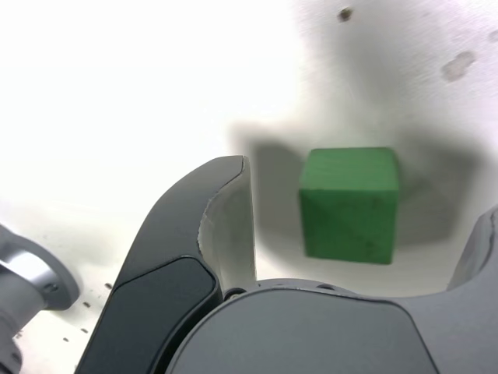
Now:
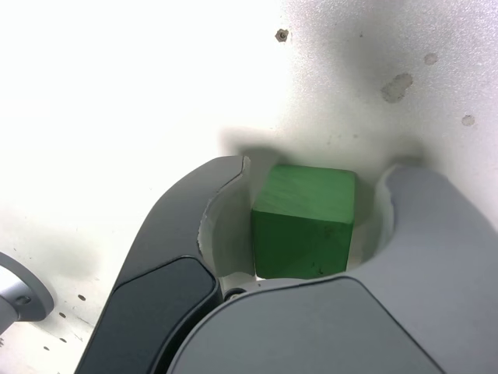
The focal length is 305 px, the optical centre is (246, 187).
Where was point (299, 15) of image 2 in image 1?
out of view
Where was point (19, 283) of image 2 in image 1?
[48, 271]
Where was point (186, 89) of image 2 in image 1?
[240, 71]
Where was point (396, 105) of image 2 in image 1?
[454, 84]
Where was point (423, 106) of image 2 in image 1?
[482, 85]
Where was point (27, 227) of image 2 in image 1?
[60, 214]
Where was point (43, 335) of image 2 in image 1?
[65, 325]
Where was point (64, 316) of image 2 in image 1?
[89, 306]
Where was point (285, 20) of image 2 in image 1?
[348, 0]
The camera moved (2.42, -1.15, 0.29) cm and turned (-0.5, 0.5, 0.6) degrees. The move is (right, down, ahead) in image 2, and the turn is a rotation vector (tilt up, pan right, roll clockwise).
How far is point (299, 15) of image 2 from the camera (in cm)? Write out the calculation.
Match in image 1: out of view, so can't triangulate
Depth ≈ 11.7 cm
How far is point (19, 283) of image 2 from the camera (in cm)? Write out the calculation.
Match in image 1: (48, 271)
Lens distortion: small
Corrected for the turn = (48, 271) rotated by (0.5, -0.5, -0.6) degrees = (46, 271)
Parallax in x = 46 − 19 = 27 px
Pixels from centre = 46 − 246 = -200 px
Depth = (focal length × move right − pixels from centre × move ahead) ÷ parallax = (305 × 2.42 − (-200) × 0.29) ÷ 27 = (738.1 − (-58)) ÷ 27 = 796.1 ÷ 27 = 29.5 cm
